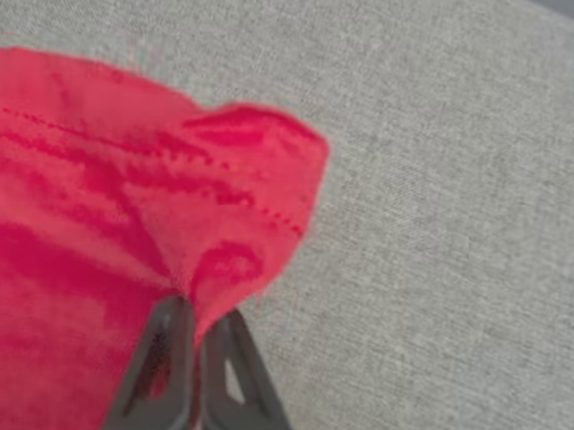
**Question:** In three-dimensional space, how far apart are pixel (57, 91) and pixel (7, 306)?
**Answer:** Looks like 57mm.

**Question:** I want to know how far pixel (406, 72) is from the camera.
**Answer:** 208mm.

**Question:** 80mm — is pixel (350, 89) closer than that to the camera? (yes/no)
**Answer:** No.

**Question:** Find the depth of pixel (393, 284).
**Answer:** It's roughly 187mm from the lens.

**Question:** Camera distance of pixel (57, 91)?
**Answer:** Pixel (57, 91) sits about 163mm away.

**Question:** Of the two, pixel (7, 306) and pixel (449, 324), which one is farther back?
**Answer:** Pixel (449, 324) is further.

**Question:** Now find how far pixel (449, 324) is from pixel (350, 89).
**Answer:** It comes to 72mm.

